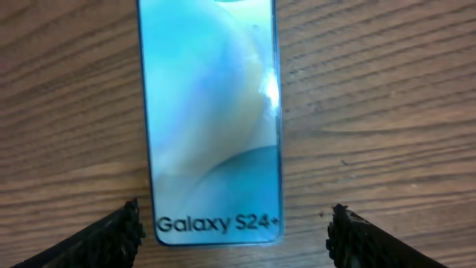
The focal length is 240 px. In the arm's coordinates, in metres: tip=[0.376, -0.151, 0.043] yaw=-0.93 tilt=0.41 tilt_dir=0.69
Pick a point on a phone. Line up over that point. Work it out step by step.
Phone: at (212, 118)
Spot straight below the gripper: (238, 193)
Error right in the image ≈ -0.015 m
Error up in the image ≈ 0.041 m
Image right, in the arm's axes = (cos(yaw), sin(yaw)) = (cos(-0.93), sin(-0.93)) = (0.598, -0.802)
Image up, in the arm's axes = (-sin(yaw), cos(yaw)) = (0.802, 0.598)
Move = error right × image right + error up × image up = -0.015 × (0.598, -0.802) + 0.041 × (0.802, 0.598) = (0.024, 0.037) m
Target = tip + move = (0.376, -0.151) + (0.024, 0.037) = (0.400, -0.114) m
Length of the move = √(0.024² + 0.037²) = 0.044 m
Lined up to begin with (within 0.02 m)? 0.044 ≥ 0.02, so no
